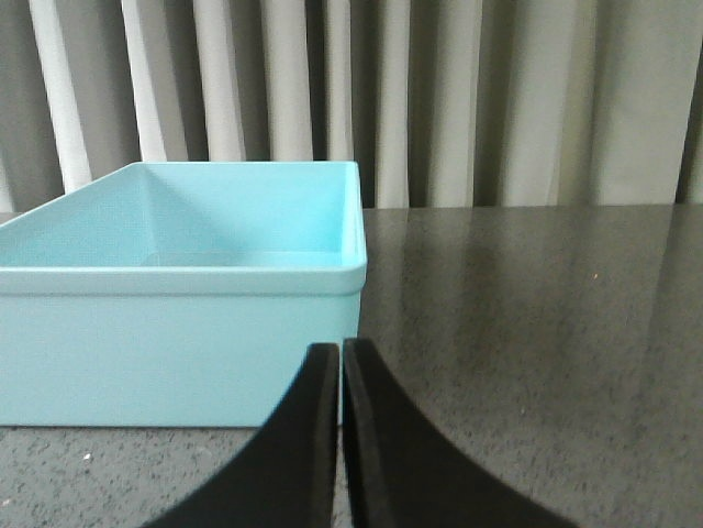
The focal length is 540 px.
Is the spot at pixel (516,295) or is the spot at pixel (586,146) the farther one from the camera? the spot at pixel (586,146)
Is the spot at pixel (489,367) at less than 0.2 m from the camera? no
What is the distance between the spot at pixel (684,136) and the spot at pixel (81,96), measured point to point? 0.815 m
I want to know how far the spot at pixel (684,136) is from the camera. 0.744 m
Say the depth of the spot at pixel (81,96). 0.718 m
